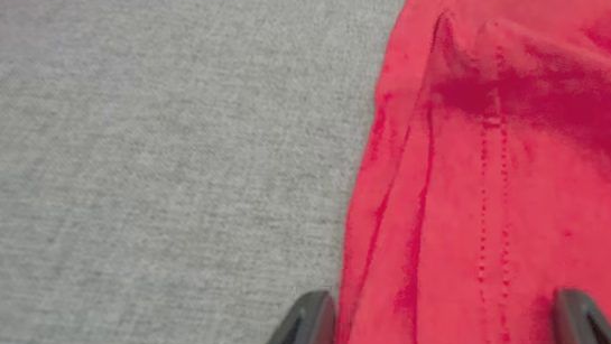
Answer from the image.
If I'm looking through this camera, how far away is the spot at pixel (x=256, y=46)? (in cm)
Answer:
16.7 cm
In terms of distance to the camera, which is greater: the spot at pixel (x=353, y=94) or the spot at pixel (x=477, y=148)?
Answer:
The spot at pixel (x=353, y=94)
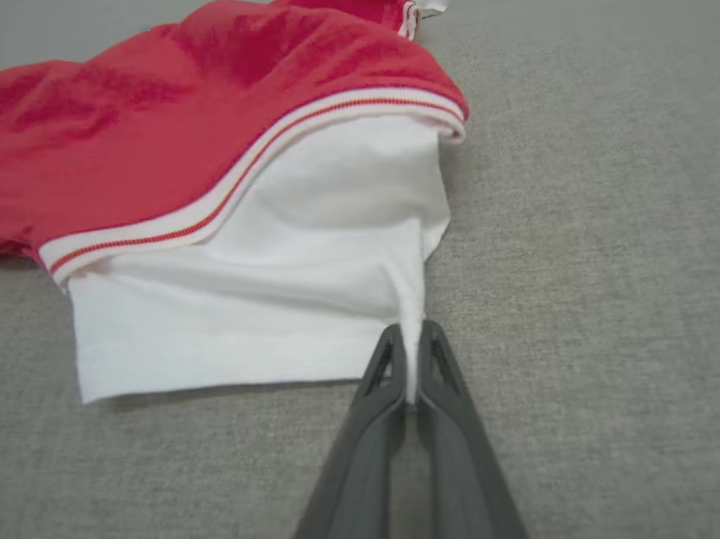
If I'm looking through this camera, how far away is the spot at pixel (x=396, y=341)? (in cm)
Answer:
9.2 cm
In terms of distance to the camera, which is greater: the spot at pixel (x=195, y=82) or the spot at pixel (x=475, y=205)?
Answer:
The spot at pixel (x=195, y=82)
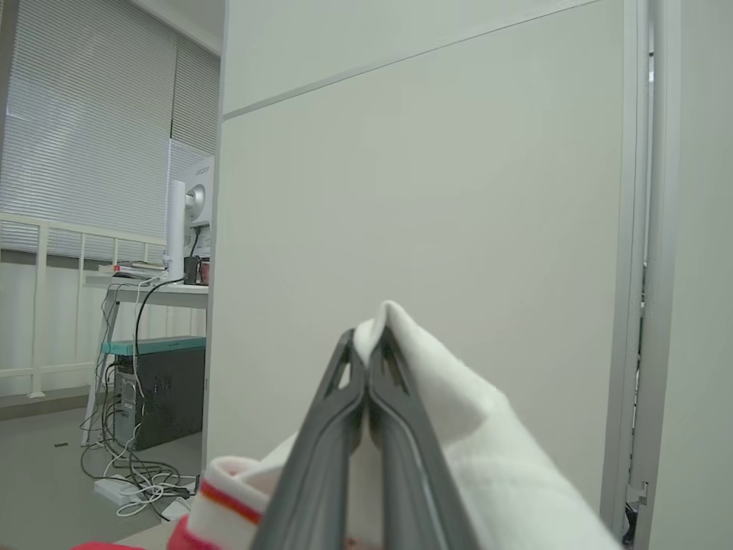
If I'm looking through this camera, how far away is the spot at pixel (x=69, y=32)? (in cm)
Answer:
186.3 cm
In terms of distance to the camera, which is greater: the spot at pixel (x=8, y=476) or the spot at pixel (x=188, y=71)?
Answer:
The spot at pixel (x=188, y=71)
